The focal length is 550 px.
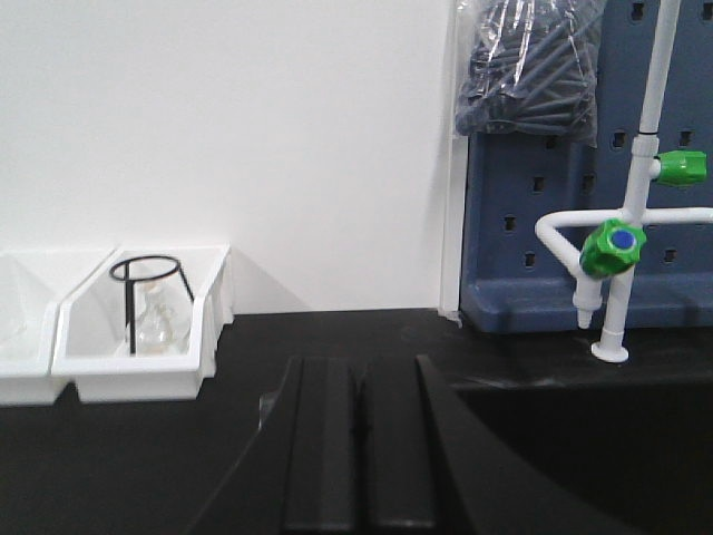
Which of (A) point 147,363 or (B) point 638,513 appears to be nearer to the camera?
(A) point 147,363

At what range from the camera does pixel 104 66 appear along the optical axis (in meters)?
0.70

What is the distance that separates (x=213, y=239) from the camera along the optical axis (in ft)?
2.61

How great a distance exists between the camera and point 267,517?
6.8 cm

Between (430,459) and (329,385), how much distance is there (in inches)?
0.99

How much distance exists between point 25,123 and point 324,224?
412mm

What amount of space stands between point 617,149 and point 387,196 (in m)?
0.32

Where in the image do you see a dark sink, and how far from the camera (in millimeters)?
(602, 446), 680 millimeters

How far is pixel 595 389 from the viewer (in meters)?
0.66

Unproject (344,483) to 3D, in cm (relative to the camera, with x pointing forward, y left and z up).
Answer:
(7.6, 0.2, -3.2)

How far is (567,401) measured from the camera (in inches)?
25.88

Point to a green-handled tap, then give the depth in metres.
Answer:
(613, 244), 0.448 metres

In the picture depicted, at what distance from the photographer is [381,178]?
2.550 ft

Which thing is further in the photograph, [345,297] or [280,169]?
[345,297]

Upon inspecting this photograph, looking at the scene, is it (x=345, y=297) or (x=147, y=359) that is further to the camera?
(x=345, y=297)

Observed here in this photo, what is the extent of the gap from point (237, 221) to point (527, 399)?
450 millimetres

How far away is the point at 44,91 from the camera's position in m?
0.71

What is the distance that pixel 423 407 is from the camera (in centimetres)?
9.6

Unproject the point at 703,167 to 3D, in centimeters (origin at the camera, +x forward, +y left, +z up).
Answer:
(61.0, -38.1, 9.0)
